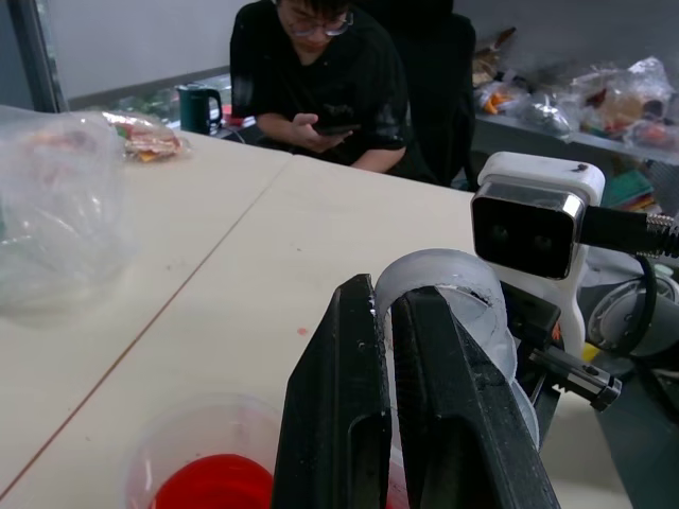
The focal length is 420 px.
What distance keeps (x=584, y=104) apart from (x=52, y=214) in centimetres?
158.8

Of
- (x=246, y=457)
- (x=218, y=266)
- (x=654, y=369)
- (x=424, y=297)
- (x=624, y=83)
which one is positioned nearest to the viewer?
(x=424, y=297)

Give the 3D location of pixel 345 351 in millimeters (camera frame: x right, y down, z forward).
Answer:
(1, 16, 69)

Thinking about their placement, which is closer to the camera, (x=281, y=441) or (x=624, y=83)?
(x=281, y=441)

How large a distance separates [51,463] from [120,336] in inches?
4.14

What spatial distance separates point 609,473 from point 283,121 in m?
0.922

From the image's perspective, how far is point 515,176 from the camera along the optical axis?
0.541 feet

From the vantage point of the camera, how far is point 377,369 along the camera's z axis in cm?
6.6

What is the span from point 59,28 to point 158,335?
0.878m

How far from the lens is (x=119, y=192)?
44.6 cm

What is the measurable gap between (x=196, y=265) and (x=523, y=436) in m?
0.398

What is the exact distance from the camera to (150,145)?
59.9 centimetres

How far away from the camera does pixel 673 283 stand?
247 millimetres

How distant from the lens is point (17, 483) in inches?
9.25

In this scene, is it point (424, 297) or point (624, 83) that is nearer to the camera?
point (424, 297)

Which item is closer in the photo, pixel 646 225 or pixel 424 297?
pixel 424 297

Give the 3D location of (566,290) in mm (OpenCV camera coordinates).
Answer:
(100, 15, 182)

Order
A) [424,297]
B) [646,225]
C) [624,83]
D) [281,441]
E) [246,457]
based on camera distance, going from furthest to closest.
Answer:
[624,83] → [246,457] → [646,225] → [424,297] → [281,441]

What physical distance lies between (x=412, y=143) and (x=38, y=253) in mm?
916

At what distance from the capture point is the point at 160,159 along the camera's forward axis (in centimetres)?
61.4

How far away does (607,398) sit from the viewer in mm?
151

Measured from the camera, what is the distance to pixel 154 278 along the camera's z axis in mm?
394

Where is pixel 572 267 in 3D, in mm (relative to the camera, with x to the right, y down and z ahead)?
(99, 5, 176)
